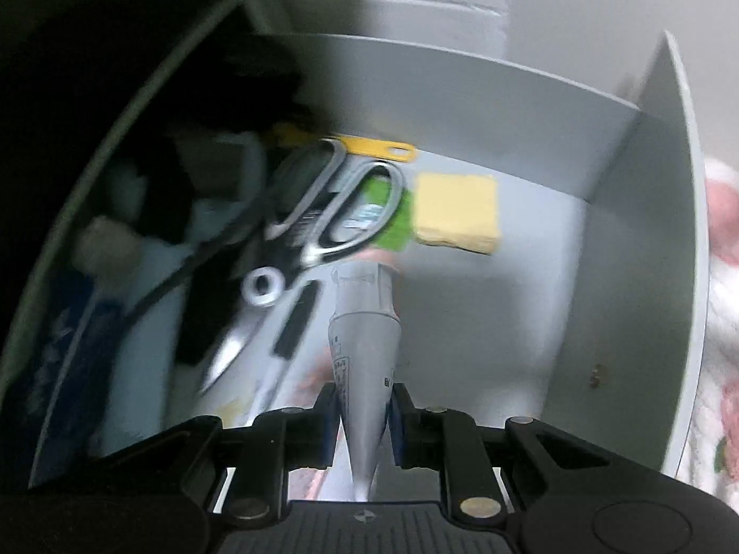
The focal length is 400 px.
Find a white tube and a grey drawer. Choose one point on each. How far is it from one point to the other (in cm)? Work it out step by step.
White tube: pixel (364, 355), depth ~ 13.3 cm
Grey drawer: pixel (646, 270), depth ~ 11.7 cm
Gap across the image ~ 10.7 cm
Depth gap = 13.3 - 11.7 = 1.6 cm
Straight-line distance = sqrt(gap across the image**2 + depth gap**2) = sqrt(10.7**2 + 1.6**2) = 10.8 cm
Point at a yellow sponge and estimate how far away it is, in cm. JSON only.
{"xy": [457, 213], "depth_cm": 22.6}
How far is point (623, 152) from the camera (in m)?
0.170
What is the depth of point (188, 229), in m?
0.207
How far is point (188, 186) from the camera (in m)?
0.193
